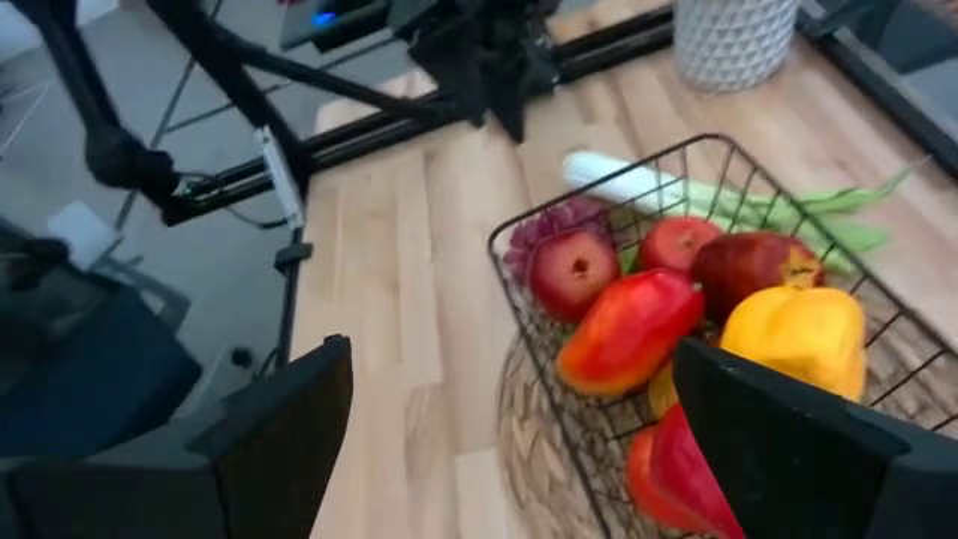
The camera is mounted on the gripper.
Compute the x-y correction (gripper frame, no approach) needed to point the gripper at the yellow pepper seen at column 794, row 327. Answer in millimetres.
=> right 168, down 68
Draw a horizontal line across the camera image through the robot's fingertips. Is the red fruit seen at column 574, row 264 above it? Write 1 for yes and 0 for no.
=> 1
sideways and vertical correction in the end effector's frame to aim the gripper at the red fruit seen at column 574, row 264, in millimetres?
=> right 67, down 75
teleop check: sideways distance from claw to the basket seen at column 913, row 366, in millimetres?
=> right 345
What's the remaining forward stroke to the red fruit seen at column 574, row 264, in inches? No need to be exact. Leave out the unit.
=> 11
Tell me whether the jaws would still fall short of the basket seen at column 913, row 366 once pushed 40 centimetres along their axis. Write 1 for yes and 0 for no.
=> 0
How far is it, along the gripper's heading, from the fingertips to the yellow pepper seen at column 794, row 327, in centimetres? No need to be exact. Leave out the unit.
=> 15
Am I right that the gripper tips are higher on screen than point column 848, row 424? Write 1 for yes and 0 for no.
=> 1
